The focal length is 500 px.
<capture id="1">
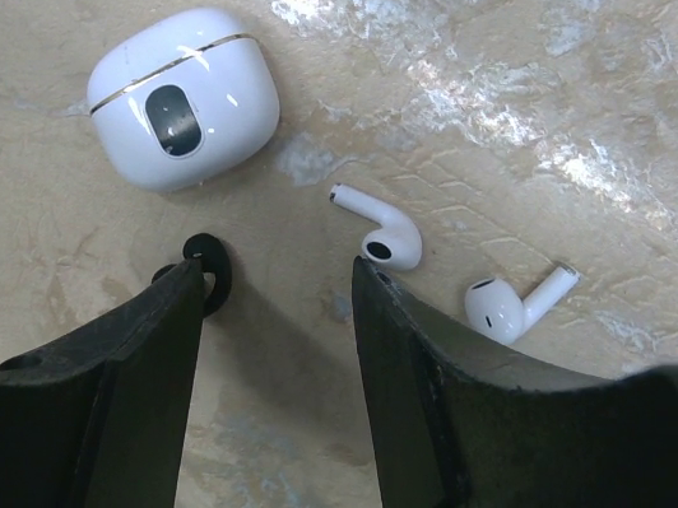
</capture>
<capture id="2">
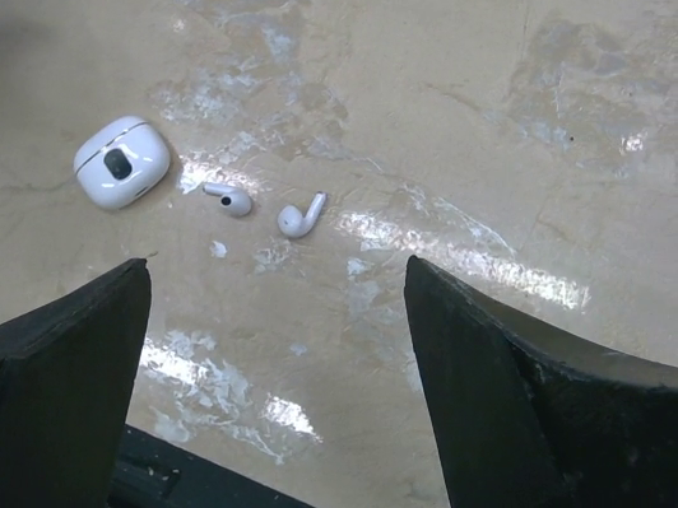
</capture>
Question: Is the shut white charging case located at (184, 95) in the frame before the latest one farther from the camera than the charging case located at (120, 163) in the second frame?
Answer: No.

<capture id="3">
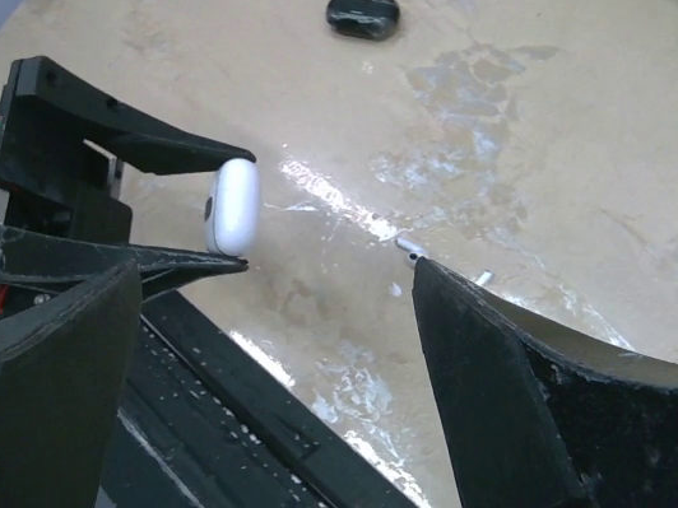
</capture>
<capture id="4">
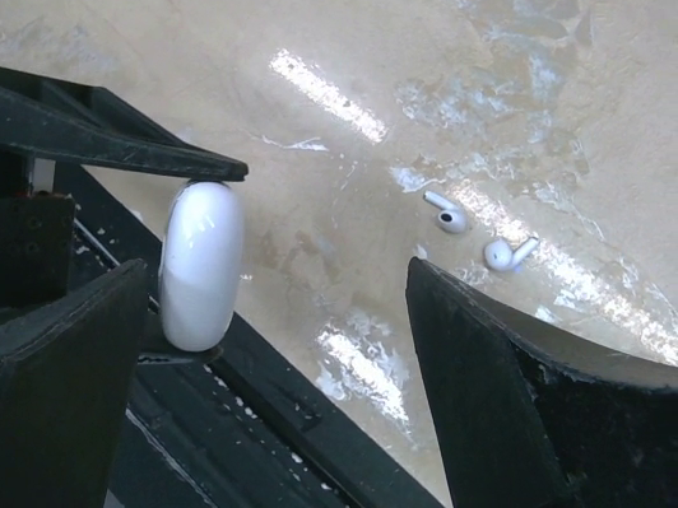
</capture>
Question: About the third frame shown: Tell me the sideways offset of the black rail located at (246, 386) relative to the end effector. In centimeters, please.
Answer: Left by 2.4 centimeters.

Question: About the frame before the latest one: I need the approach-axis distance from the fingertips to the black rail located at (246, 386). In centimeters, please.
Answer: 5.9 centimeters.

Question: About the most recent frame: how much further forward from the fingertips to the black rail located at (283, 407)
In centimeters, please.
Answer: 2.7 centimeters.

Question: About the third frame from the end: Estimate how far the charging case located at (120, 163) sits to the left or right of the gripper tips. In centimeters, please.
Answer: Left by 8.8 centimeters.

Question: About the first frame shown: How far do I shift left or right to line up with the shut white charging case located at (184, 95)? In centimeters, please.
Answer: Left by 2.4 centimeters.

